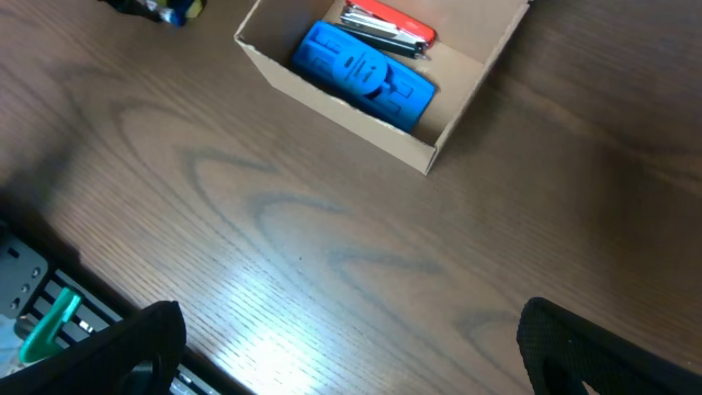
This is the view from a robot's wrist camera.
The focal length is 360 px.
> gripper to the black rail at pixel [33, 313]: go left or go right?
left
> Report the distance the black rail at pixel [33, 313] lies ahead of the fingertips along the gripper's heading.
8.2 in
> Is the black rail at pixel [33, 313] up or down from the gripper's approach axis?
down
